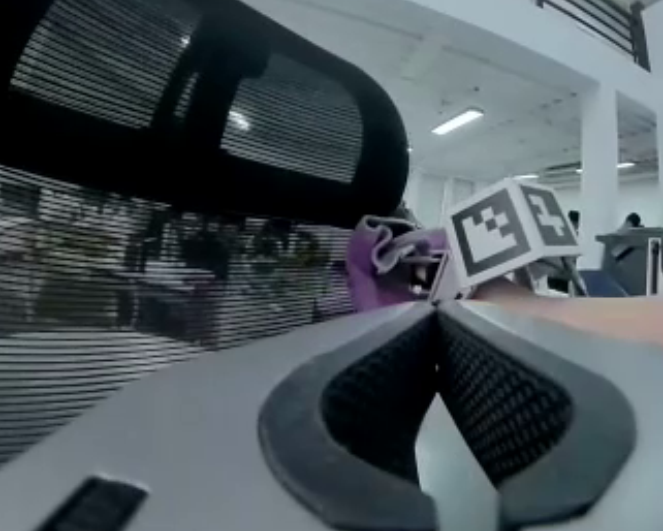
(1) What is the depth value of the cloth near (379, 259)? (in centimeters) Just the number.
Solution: 30
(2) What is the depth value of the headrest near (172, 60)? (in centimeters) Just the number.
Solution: 17
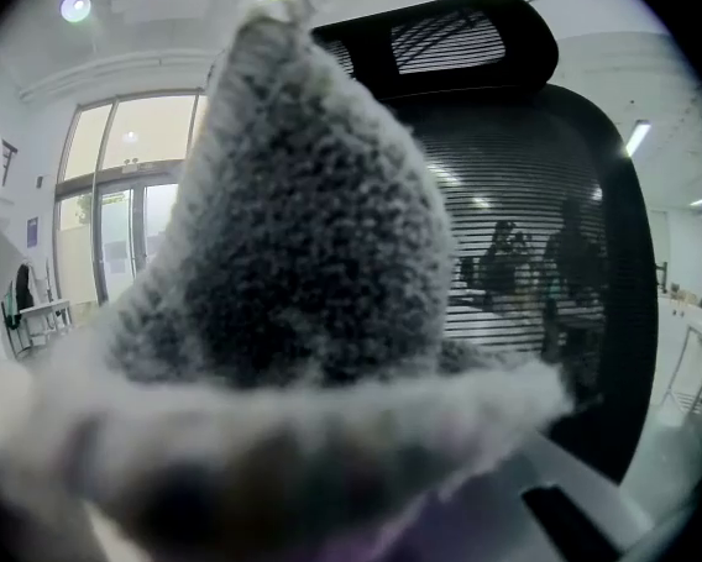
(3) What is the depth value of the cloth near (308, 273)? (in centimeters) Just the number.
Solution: 7
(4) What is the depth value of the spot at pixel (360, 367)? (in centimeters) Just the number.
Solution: 7
